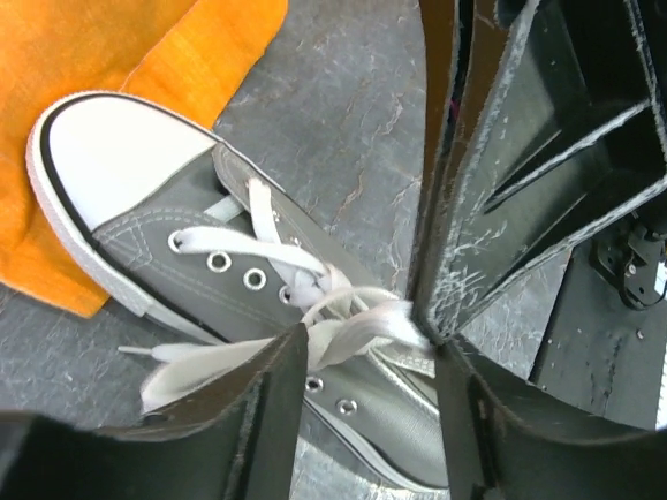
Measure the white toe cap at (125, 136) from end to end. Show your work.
Actual size: about 5.4 cm
Endpoints: (61, 185), (161, 110)
Apparent size = sqrt((161 - 61)^2 + (185 - 110)^2) = 125 px
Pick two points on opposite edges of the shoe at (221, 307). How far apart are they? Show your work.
Actual size: about 22.5 cm
Endpoints: (31, 135), (423, 490)
Apparent size = sqrt((423 - 31)^2 + (490 - 135)^2) = 529 px
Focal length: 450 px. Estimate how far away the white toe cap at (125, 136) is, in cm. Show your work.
Distance from the camera = focal length * actual size / apparent size = 450 * 5.4 / 125 = 19.4 cm
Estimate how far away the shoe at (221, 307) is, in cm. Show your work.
Distance from the camera = focal length * actual size / apparent size = 450 * 22.5 / 529 = 19.1 cm
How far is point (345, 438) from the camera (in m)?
0.218
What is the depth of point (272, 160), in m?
0.264
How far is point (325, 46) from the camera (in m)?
0.315
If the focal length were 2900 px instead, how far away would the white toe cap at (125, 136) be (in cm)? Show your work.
Distance from the camera = focal length * actual size / apparent size = 2900 * 5.4 / 125 = 125.3 cm
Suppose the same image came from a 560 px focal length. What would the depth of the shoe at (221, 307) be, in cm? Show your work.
Distance from the camera = focal length * actual size / apparent size = 560 * 22.5 / 529 = 23.8 cm
